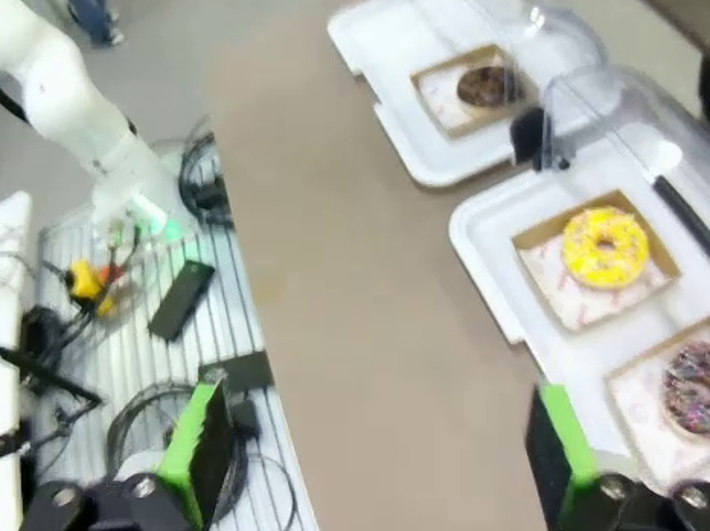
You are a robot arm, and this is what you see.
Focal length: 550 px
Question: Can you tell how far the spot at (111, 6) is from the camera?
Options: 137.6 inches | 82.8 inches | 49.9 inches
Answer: 137.6 inches

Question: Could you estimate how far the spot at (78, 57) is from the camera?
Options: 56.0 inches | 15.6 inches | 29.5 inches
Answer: 29.5 inches

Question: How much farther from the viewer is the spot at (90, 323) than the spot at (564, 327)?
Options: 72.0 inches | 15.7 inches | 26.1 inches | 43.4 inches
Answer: 15.7 inches

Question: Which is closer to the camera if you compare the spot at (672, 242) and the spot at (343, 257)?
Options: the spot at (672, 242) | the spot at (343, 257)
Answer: the spot at (672, 242)

